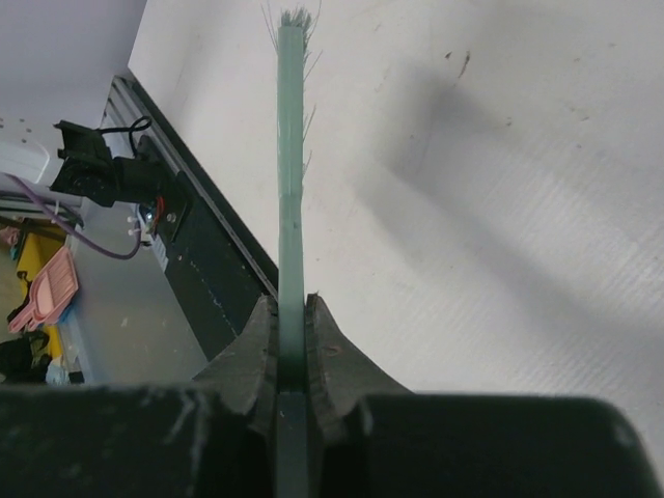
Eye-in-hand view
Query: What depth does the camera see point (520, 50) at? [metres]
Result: I'd estimate 0.290 m.
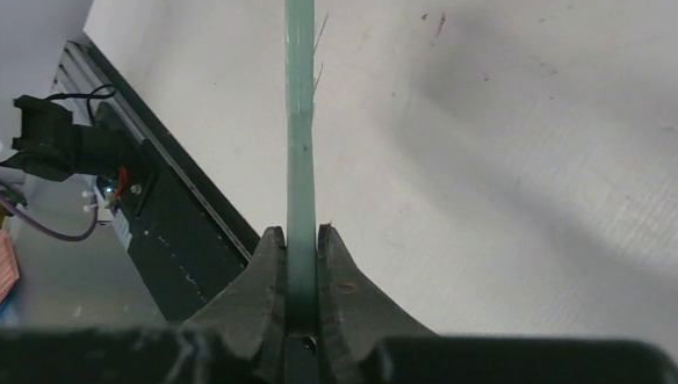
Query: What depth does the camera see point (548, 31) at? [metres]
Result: I'd estimate 0.313 m.
